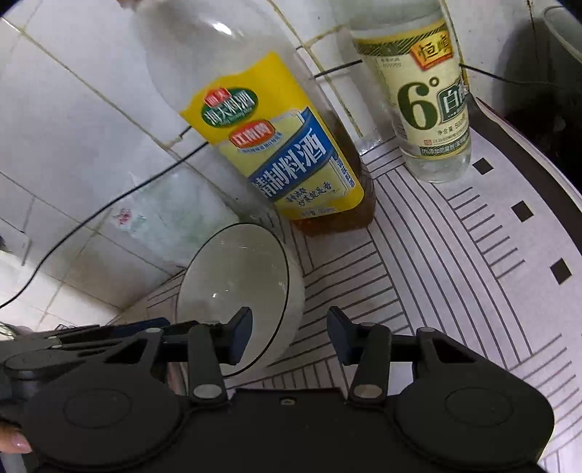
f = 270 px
In this image, the spot at x=101, y=231 is behind the spot at x=156, y=206 by roughly 5.6 cm.
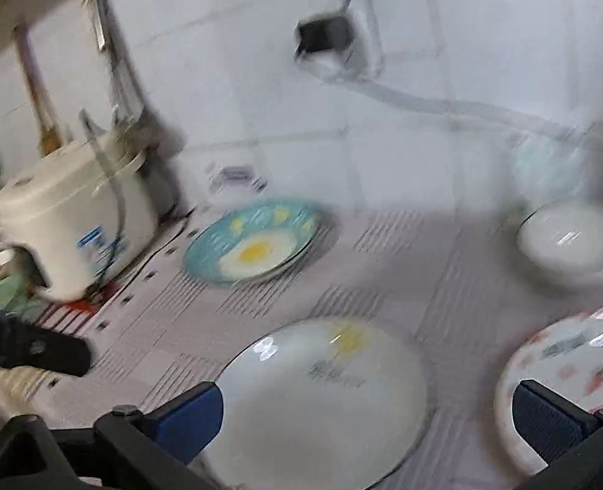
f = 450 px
In this image, the spot at x=195, y=289 is behind the spot at x=437, y=15 by roughly 15.5 cm.
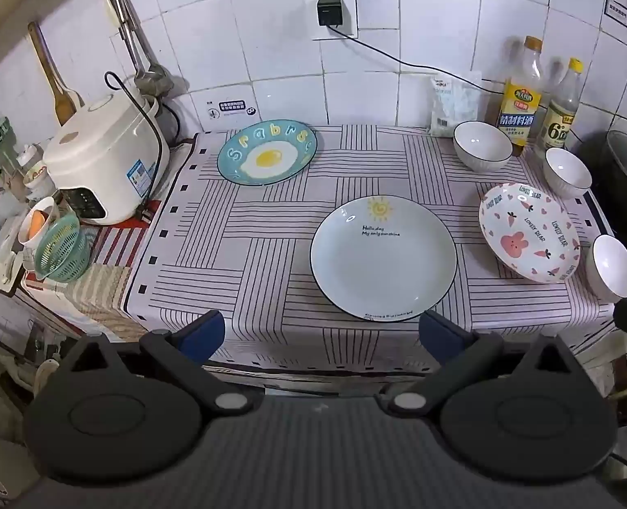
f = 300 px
In this image, the spot at x=274, y=119 is behind the spot at x=314, y=202 by roughly 9.5 cm.
